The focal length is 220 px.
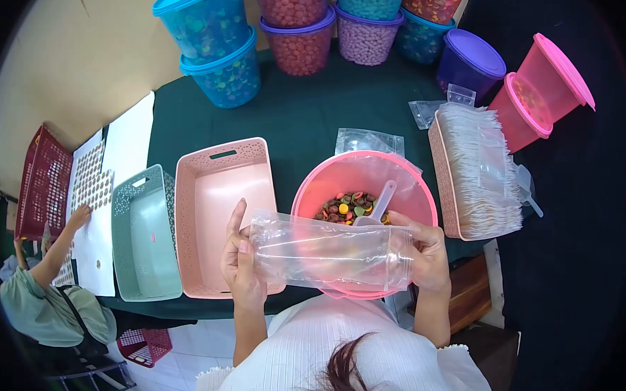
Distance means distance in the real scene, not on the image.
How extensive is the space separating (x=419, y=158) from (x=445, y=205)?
0.14 metres

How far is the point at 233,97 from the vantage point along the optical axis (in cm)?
51.2

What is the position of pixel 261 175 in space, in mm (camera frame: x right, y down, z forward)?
(-120, -47, 499)

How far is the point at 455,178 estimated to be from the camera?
38.7 cm

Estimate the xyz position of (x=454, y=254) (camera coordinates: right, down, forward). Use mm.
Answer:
(362, 154, 453)

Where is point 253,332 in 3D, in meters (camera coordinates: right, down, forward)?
(-0.081, 0.188, 0.244)

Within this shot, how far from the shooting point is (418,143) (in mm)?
500

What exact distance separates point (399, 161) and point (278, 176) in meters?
0.29

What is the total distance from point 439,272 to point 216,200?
0.46m

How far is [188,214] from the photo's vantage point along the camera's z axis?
17.42 inches

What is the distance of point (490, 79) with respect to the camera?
395mm

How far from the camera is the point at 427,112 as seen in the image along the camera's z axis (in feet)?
1.68

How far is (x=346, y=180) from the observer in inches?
18.59

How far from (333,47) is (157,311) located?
37.49 inches

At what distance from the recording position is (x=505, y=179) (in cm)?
35.4

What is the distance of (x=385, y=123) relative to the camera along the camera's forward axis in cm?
51.9

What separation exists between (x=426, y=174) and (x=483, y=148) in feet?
0.54
